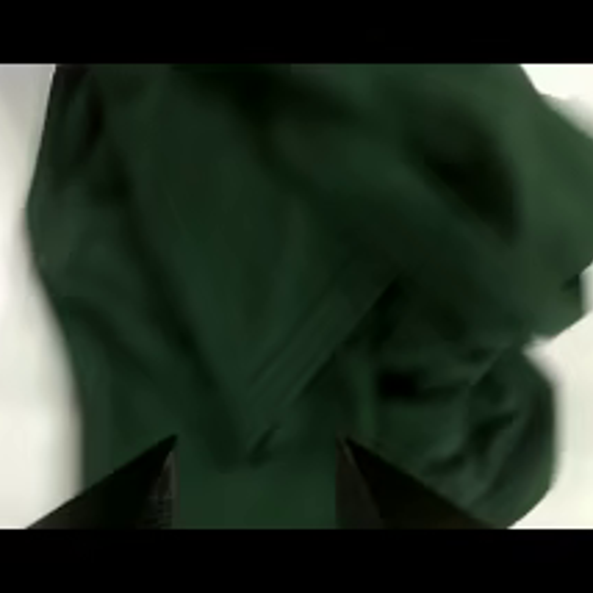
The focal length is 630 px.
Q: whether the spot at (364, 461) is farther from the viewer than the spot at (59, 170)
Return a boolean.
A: false
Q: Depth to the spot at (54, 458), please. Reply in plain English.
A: The estimated depth of the spot at (54, 458) from the camera is 0.295 m.
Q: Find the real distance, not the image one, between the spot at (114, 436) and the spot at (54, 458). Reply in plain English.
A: The spot at (54, 458) lies at a distance from the spot at (114, 436) of about 0.030 m.
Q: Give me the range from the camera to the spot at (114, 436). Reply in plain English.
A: The range from the camera to the spot at (114, 436) is 0.305 m.
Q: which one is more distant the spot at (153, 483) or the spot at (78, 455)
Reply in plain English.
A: Of the spot at (153, 483) and the spot at (78, 455), the one farther from the camera is the spot at (78, 455).
